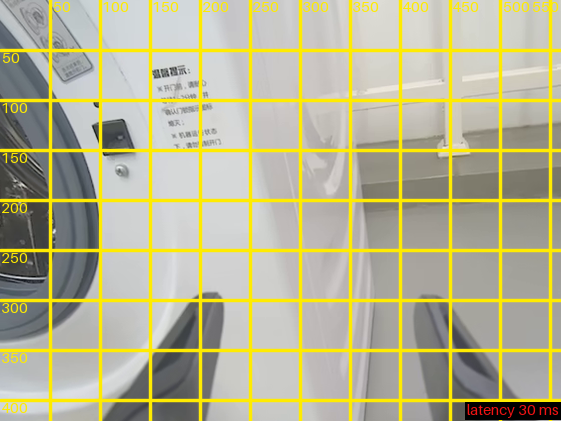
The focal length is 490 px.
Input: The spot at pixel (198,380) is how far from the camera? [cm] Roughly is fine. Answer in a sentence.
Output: Relative to the camera, the spot at pixel (198,380) sits at a depth of 8cm.
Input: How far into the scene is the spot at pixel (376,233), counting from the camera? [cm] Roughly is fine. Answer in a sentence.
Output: From the lens, the spot at pixel (376,233) is about 102cm away.
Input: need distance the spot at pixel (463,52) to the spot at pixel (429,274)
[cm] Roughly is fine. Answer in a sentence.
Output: The 3D distance between the spot at pixel (463,52) and the spot at pixel (429,274) comes to 51cm.
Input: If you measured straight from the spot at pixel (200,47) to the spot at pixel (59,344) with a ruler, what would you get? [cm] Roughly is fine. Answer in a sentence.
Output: The distance from the spot at pixel (200,47) to the spot at pixel (59,344) is 31cm.
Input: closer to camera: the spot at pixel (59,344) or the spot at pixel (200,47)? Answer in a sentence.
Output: Checking the spot at pixel (59,344) against the spot at pixel (200,47), the one with less depth is the spot at pixel (200,47).
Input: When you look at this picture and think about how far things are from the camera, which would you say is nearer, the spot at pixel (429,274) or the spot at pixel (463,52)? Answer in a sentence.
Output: Of the two, the spot at pixel (429,274) and the spot at pixel (463,52), the one nearest the camera is the spot at pixel (429,274).
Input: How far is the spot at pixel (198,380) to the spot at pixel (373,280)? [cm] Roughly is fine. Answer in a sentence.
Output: The distance from the spot at pixel (198,380) to the spot at pixel (373,280) is 82cm.
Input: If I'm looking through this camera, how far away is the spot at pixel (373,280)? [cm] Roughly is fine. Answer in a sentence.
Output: The picture puts the spot at pixel (373,280) at a depth of 88cm.
